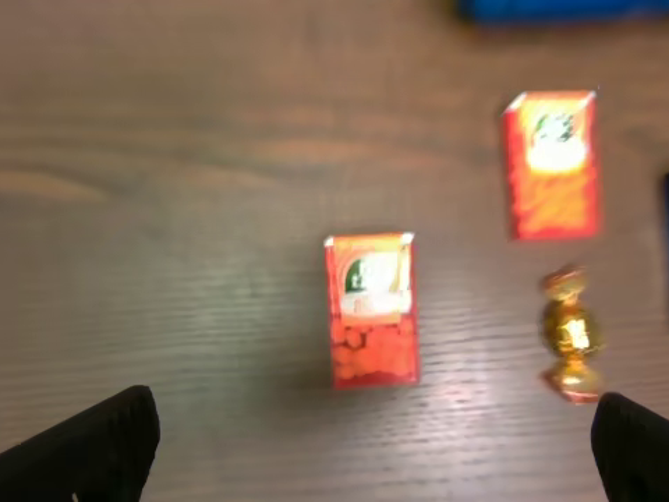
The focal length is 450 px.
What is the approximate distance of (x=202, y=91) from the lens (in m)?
0.22

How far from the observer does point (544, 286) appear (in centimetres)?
20.9

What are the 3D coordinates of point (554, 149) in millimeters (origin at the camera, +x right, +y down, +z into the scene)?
(103, -47, 205)

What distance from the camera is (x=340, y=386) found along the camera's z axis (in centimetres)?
19.7

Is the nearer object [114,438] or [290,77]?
[114,438]

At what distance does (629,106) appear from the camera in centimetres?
21.8

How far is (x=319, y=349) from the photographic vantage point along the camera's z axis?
20.6 cm

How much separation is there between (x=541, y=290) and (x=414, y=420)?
0.09 meters

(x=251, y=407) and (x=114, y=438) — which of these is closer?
(x=114, y=438)

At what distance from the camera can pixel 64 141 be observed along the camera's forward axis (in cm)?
21.4

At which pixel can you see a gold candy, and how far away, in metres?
(570, 335), 0.198 metres

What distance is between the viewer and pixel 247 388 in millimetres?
204

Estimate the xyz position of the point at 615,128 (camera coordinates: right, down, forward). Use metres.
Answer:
(0.141, -0.061, 0.217)

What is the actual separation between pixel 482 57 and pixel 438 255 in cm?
10.2

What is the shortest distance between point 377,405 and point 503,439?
61mm

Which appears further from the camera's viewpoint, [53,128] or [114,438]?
[53,128]

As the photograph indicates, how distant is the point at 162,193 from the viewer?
0.21 meters

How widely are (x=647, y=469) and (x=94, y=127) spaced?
0.24 metres
